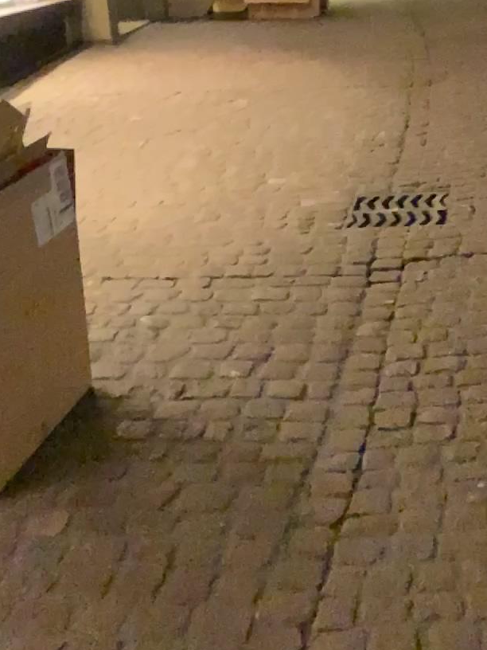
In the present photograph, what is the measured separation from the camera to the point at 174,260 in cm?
418

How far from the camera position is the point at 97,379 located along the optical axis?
3.35 metres

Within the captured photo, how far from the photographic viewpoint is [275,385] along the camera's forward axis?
3224 mm

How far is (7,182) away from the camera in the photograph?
9.38 feet

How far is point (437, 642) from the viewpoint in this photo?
2.15 meters

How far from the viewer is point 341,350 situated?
3.39 meters

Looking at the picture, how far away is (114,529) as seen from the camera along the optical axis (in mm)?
2643

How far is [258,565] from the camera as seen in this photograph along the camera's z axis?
2468 millimetres

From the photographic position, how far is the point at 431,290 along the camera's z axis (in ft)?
12.2
